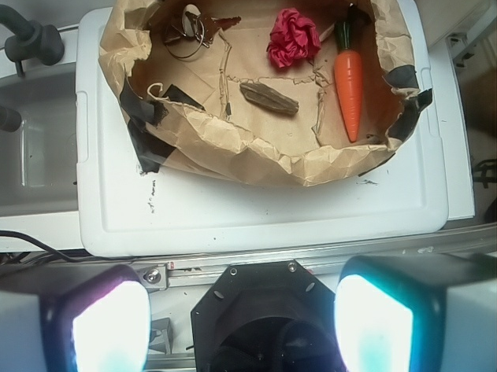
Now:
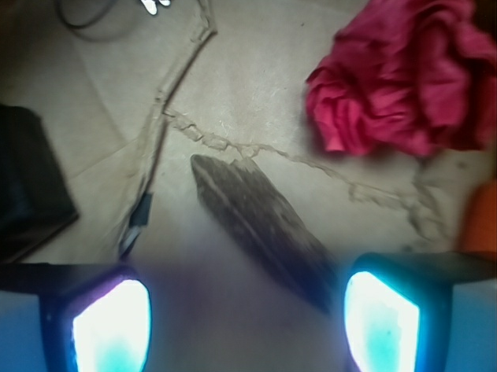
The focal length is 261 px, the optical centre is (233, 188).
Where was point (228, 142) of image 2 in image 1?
[248, 79]
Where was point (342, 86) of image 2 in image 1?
[276, 47]
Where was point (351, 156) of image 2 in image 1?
[289, 69]
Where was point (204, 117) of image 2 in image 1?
[237, 73]
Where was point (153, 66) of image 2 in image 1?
[215, 63]
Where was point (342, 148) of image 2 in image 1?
[283, 65]
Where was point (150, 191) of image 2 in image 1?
[228, 102]
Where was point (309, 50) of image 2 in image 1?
[263, 43]
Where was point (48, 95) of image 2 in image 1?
[179, 83]
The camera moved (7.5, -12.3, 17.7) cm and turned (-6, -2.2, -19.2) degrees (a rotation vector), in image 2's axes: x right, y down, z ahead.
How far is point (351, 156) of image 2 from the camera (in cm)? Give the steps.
Match in image 1: (289, 69)
Lens distortion: small
Corrected for the turn = (289, 69) rotated by (6, 2.2, 19.2) degrees = (346, 62)
Parallax in y = 62 − 156 = -94 px
Pixels from centre = 62 − 188 = -126 px
Depth = (focal length × move down − pixels from centre × move ahead) ÷ parallax = (261 × (-12.3) − (-126) × 17.7) ÷ (-94) = (-3210.3 − (-2230.2)) ÷ (-94) = -980.1 ÷ (-94) = 10.4 cm
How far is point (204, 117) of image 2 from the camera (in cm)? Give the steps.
Match in image 1: (237, 73)
Lens distortion: small
Corrected for the turn = (237, 73) rotated by (6, 2.2, 19.2) degrees = (292, 49)
Parallax in x = 292 − 204 = 88 px
Pixels from centre = 292 − 233 = 59 px
Depth = (focal length × move right − pixels from centre × move ahead) ÷ parallax = (261 × 7.5 − 59 × 17.7) ÷ 88 = (1957.5 − 1044.3) ÷ 88 = 913.2 ÷ 88 = 10.4 cm
